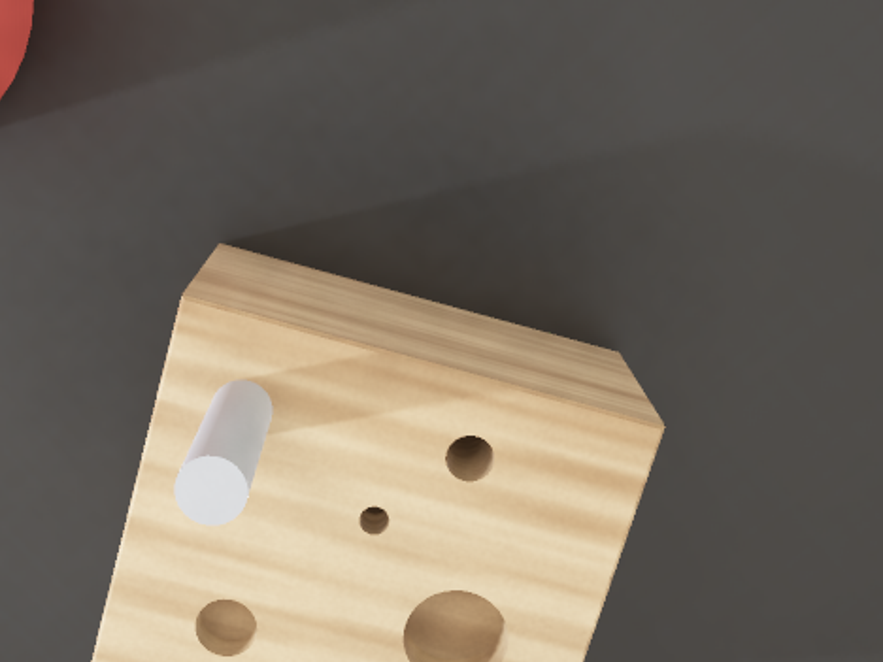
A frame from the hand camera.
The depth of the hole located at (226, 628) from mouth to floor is 5 millimeters.
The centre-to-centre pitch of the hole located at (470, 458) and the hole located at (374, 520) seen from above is 16 millimeters.
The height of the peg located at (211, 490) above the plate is 32 millimeters.
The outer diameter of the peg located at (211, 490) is 8 millimeters.
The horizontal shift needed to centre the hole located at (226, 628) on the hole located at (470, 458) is 42 millimeters.
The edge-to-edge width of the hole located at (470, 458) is 7 millimeters.
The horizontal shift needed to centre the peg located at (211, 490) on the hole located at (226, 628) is 32 millimeters.
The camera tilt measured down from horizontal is 76 deg.
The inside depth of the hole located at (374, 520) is 8 millimeters.
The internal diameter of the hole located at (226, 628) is 9 millimeters.
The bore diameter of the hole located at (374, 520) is 4 millimeters.
